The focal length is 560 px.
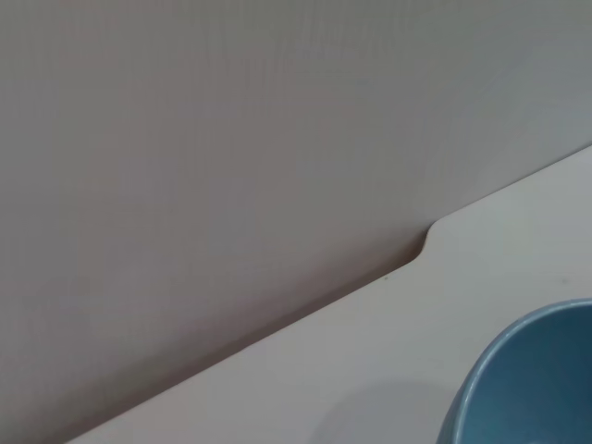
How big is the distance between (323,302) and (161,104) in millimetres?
244

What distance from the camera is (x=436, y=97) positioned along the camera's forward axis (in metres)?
0.367

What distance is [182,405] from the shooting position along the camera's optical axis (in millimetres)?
333

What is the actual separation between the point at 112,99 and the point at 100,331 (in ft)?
0.463

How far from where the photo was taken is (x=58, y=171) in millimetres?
239

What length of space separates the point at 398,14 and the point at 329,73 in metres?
0.048

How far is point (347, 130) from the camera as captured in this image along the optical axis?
0.333m

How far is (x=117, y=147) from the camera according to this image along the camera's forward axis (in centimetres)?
24.8

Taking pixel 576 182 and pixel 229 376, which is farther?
pixel 576 182

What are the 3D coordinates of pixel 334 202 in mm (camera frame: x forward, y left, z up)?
(371, -29, 15)

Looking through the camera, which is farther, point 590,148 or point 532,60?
point 590,148

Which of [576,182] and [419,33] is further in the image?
[576,182]

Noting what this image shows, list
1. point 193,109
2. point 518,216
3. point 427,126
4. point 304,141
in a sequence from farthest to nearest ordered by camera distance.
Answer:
point 518,216 → point 427,126 → point 304,141 → point 193,109

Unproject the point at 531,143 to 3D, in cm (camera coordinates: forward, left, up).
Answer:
(49.9, -21.2, 7.1)

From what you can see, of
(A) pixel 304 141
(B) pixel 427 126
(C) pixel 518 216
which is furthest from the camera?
(C) pixel 518 216

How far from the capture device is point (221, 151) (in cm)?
28.4

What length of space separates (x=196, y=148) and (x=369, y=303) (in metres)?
0.190

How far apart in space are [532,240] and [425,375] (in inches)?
6.99

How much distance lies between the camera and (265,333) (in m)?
0.420

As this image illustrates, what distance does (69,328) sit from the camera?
29.9cm

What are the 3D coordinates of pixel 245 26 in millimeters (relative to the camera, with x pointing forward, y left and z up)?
(247, 19, 86)

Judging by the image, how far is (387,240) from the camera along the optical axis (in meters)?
0.448

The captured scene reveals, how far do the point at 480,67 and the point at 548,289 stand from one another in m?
0.176
